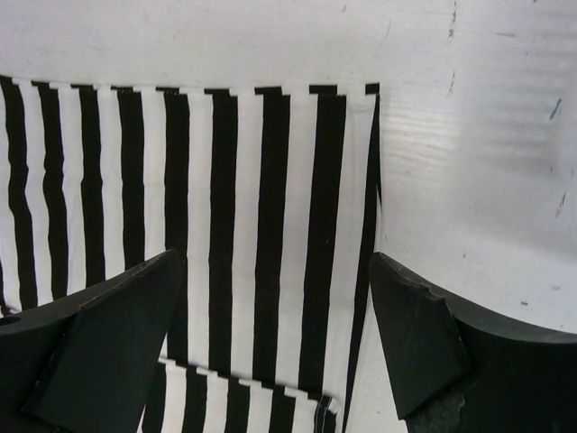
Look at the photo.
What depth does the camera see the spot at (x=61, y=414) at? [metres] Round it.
0.07 m

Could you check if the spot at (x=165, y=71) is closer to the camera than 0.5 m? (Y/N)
Y

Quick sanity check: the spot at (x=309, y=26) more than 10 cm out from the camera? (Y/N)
Y

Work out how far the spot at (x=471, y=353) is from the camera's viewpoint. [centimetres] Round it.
7 cm

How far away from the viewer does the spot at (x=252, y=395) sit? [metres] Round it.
0.29 m

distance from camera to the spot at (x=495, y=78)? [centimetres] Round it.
22 cm

